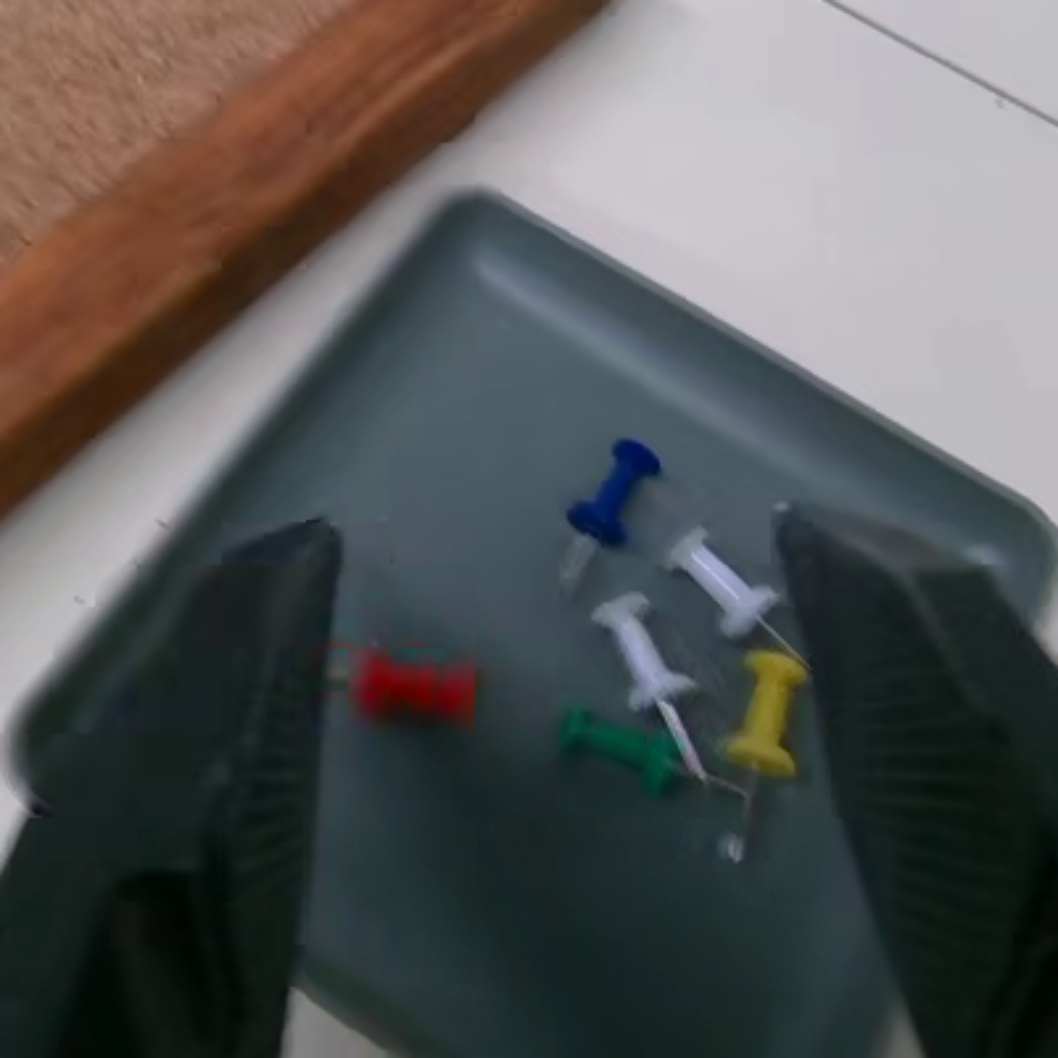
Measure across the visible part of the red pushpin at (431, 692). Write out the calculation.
Real span: about 1.5 cm
Edges: (352, 680), (475, 699)
Span in pixels = sqrt((475 - 352)^2 + (699 - 680)^2) = 124 px
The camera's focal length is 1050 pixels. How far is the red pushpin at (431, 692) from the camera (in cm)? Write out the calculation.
Distance = focal length * real span / span in pixels = 1050 * 1.5 / 124 = 12.7 cm
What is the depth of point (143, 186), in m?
0.13
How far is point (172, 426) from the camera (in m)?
0.13
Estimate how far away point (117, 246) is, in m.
0.13
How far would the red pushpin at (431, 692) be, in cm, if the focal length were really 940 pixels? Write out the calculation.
Distance = focal length * real span / span in pixels = 940 * 1.5 / 124 = 11.4 cm
